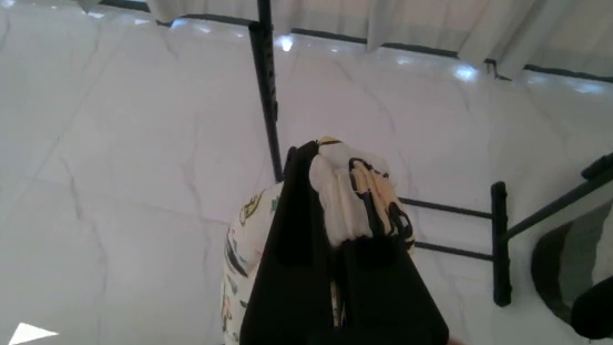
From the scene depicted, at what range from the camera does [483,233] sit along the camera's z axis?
3.956 feet

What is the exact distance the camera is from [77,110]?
1381 mm

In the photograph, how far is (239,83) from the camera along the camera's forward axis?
4.816 feet

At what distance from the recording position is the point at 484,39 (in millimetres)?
1379

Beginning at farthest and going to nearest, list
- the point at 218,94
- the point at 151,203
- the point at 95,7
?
1. the point at 95,7
2. the point at 218,94
3. the point at 151,203

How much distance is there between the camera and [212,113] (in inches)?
54.96

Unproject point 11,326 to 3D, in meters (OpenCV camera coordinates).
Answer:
(-0.874, 0.457, 1.031)

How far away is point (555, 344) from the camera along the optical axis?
1064 millimetres

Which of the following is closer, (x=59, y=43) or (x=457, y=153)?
(x=457, y=153)

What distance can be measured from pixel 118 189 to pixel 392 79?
113.8 cm

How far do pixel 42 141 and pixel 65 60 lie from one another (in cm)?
41.0

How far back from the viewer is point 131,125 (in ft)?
4.452

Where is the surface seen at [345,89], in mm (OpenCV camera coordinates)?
(156, -337, 1465)

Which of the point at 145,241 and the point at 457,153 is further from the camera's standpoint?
the point at 457,153

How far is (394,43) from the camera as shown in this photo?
5.062 ft

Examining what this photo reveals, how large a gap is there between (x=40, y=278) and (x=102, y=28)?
111.2 centimetres

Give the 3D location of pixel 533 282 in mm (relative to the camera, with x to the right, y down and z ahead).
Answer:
(693, 335, 1134)

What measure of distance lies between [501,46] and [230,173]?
1.147m

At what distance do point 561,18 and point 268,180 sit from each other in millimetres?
1160

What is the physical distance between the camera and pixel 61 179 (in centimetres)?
124.9

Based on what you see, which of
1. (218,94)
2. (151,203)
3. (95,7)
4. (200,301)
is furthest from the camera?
(95,7)

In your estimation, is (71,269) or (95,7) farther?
(95,7)

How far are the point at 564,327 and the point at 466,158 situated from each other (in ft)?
1.923
